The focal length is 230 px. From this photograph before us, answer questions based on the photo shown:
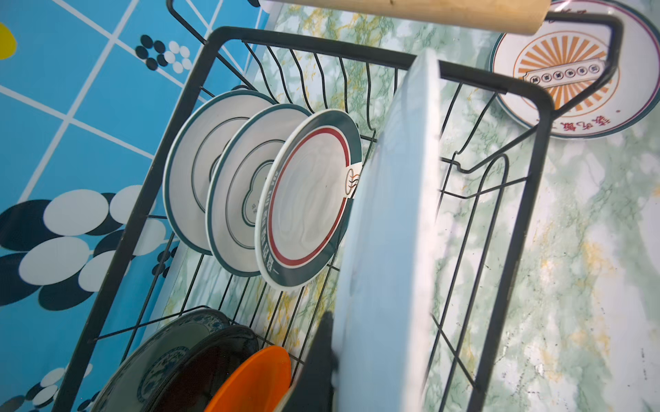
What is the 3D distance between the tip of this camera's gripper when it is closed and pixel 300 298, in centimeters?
25.7

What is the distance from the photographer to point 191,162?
8.45 inches

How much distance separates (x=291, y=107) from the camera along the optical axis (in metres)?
0.226

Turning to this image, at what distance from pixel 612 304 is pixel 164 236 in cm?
61.0

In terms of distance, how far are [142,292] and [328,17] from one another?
534 mm

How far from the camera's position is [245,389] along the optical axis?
24.1cm

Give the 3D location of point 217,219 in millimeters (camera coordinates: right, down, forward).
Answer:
(-108, 22, 196)

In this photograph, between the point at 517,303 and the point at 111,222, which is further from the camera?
the point at 111,222

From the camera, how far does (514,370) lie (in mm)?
259

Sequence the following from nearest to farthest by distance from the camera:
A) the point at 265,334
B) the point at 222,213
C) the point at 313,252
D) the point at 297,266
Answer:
the point at 222,213 → the point at 297,266 → the point at 313,252 → the point at 265,334

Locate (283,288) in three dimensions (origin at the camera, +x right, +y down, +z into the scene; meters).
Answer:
(-0.058, 0.087, 0.221)

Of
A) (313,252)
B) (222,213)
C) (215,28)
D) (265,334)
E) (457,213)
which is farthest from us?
(215,28)

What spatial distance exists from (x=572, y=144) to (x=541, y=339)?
0.218m

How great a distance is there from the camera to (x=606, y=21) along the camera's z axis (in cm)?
12.1

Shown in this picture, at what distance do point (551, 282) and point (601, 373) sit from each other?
9.1 cm

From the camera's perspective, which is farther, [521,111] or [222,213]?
[521,111]

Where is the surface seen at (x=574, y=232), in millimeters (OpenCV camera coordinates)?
(266, 46, 267)

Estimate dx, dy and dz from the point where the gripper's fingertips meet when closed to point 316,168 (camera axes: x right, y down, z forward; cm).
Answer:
(-2.8, -7.3, 14.4)

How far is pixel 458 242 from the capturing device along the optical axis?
29.4 cm

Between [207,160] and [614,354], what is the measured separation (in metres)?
0.461

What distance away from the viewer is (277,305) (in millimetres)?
330

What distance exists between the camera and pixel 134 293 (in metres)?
0.373

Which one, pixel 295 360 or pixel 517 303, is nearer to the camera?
pixel 517 303

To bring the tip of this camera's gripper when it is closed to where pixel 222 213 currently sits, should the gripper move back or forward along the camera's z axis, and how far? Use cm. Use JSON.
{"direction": "forward", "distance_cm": 10.8}

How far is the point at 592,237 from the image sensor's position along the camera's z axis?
0.861ft

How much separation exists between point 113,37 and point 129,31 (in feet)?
0.062

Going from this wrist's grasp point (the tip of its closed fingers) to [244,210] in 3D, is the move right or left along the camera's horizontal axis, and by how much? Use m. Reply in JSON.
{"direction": "left", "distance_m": 0.099}
